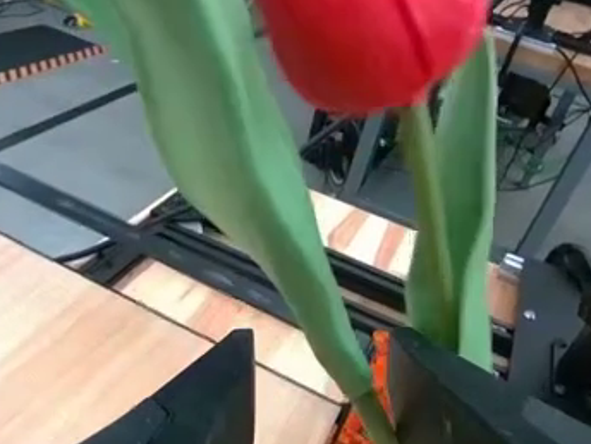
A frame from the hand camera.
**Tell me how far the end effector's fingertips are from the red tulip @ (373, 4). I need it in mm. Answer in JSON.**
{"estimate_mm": 66}

